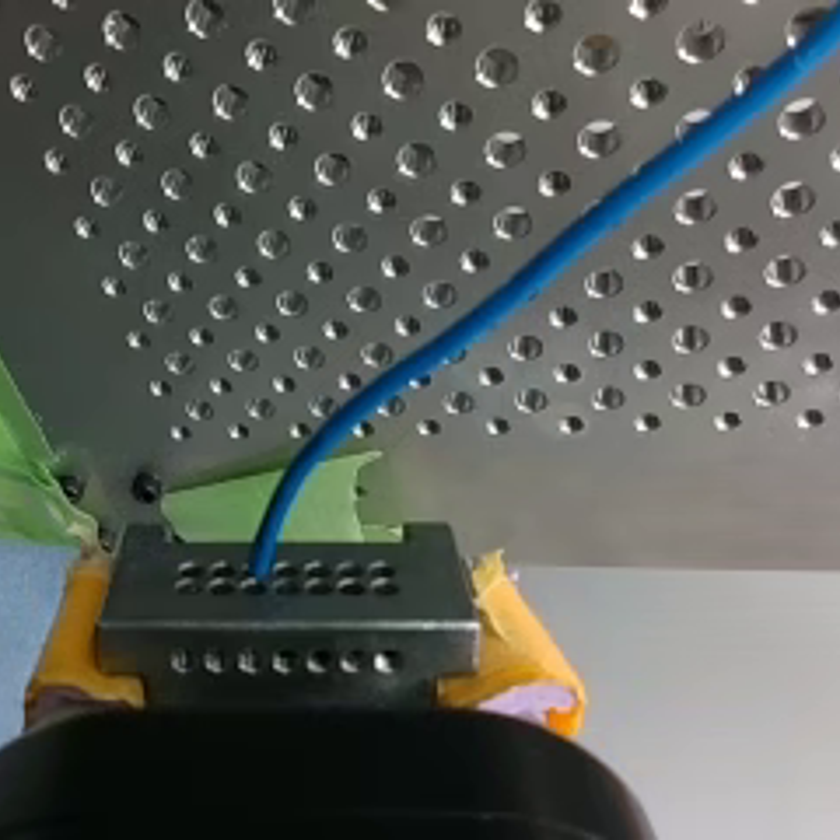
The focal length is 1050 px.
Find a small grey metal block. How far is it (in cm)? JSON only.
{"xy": [341, 635], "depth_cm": 10.8}
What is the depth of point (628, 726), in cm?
43.0
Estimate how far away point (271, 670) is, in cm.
11.0
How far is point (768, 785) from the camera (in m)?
0.442
